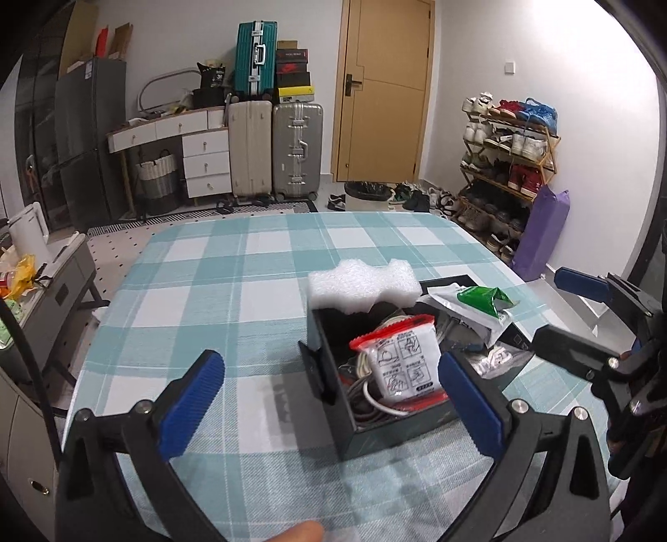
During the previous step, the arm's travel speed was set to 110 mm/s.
Please tell me the depth of the point at column 285, row 407 as seen from the camera. (Unit: millimeters) Roughly is fine. About 194 mm.
what depth is the point at column 431, row 266 at
(Unit: millimeters) Roughly is fine. About 407 mm.
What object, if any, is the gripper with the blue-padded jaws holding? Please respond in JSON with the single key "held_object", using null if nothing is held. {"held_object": null}
closest to cam between the tablecloth at column 249, row 266 and the point at column 185, row 340? The point at column 185, row 340.
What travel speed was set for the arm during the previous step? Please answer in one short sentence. The arm's travel speed was set to 110 mm/s.
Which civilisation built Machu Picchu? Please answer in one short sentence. Machu Picchu was built by the Inca civilisation.
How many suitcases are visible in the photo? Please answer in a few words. Three suitcases
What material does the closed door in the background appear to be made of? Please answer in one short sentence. The door appears to be made of wood.
How far would I have to move to get from the point at column 285, row 407 to the tablecloth at column 249, row 266 in a straight line? (Unit: millimeters) Roughly is fine. About 221 mm.
